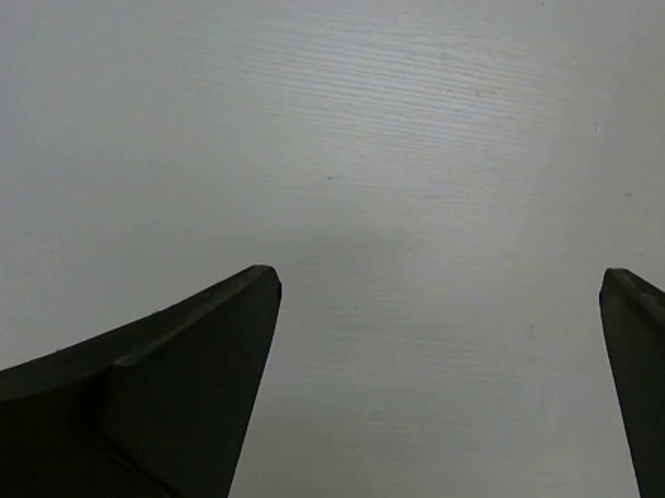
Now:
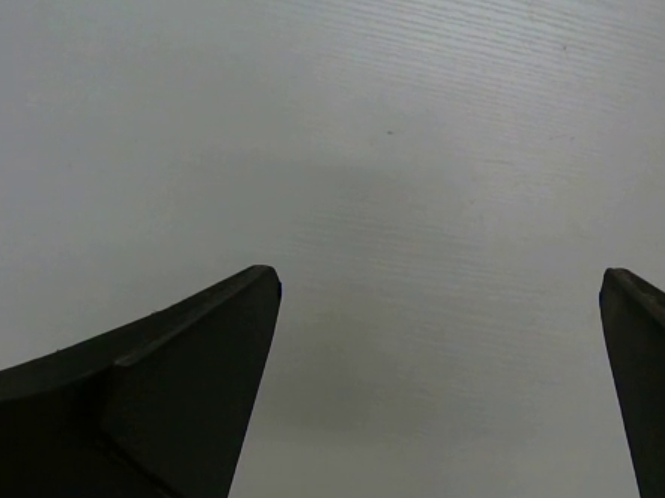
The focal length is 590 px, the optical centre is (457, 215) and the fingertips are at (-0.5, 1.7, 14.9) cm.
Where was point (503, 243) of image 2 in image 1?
[441, 270]
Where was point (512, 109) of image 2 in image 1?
[438, 149]
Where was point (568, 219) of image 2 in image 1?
[496, 242]
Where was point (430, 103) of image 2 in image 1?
[364, 149]
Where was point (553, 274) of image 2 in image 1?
[488, 294]
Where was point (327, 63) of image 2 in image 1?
[267, 120]
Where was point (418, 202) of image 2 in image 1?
[361, 241]
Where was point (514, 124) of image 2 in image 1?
[440, 162]
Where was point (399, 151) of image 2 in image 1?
[339, 195]
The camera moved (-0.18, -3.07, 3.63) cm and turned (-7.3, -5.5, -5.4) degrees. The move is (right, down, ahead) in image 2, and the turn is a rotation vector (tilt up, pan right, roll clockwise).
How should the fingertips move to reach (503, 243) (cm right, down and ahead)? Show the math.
Match in image 1: (441, 270)
Lens distortion: small
Without the rotation = (441, 270) rotated by (7.3, 5.5, 5.4) degrees = (496, 196)
Shift in y = 196 - 243 = -47 px
Pixels from centre = 196 - 215 = -19 px
Depth = (focal length * move down - pixels from centre * move ahead) / shift = (590 * (-3.07) - (-19) * 3.63) / (-47) = (-1811.3 - (-68.97)) / (-47) = -1742.33 / (-47) = 37.1 cm
Right of the camera = (x - centre x) * depth / focal length = (503 - 457) * 37.1 / 590 = 2.9 cm
Down from the camera = (y - centre y) * depth / focal length = (243 - 215) * 37.1 / 590 = 1.8 cm
From the fingertips = (right, down, depth) - fingertips = (2.9, 1.8, 37.1) - (-0.5, 1.7, 14.9) = (3.4, 0.1, 22.2) cm
Between the fingers? no
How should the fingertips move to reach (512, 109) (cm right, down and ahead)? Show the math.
Match in image 1: (438, 149)
Lens distortion: small
Without the rotation = (438, 149) rotated by (7.3, 5.5, 5.4) degrees = (505, 72)
Shift in y = 72 - 109 = -37 px
Pixels from centre = 72 - 215 = -143 px
Depth = (focal length * move down - pixels from centre * move ahead) / shift = (590 * (-3.07) - (-143) * 3.63) / (-37) = (-1811.3 - (-519.09)) / (-37) = -1292.21 / (-37) = 34.9 cm
Right of the camera = (x - centre x) * depth / focal length = (512 - 457) * 34.9 / 590 = 3.3 cm
Down from the camera = (y - centre y) * depth / focal length = (109 - 215) * 34.9 / 590 = -6.3 cm
From the fingertips = (right, down, depth) - fingertips = (3.3, -6.3, 34.9) - (-0.5, 1.7, 14.9) = (3.8, -8.0, 20.0) cm
Between the fingers? no
